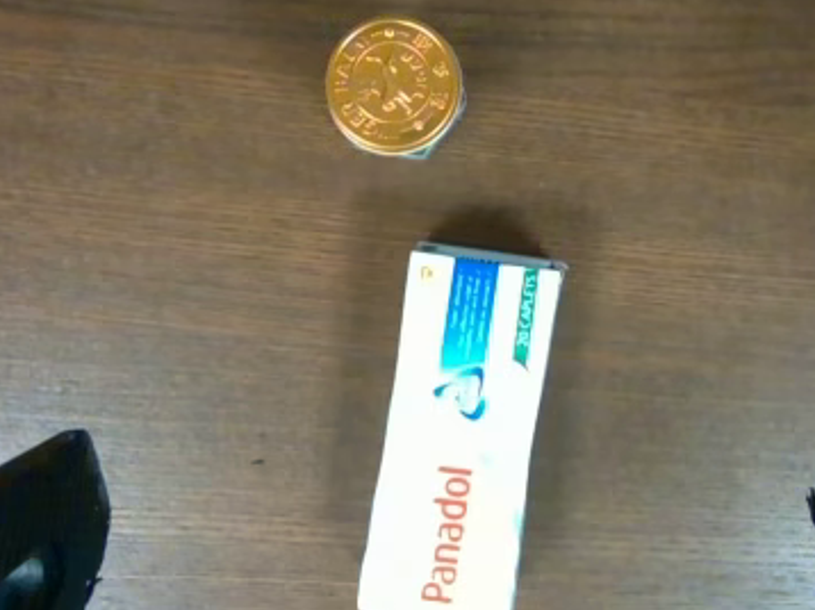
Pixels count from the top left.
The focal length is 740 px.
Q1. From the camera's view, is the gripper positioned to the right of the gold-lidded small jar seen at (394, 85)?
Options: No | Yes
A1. Yes

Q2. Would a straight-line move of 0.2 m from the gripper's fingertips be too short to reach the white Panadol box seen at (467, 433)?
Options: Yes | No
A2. No

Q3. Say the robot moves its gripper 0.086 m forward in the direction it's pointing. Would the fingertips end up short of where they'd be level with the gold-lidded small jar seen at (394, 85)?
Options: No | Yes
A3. Yes

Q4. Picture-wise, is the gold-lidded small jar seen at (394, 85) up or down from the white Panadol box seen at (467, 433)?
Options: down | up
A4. up

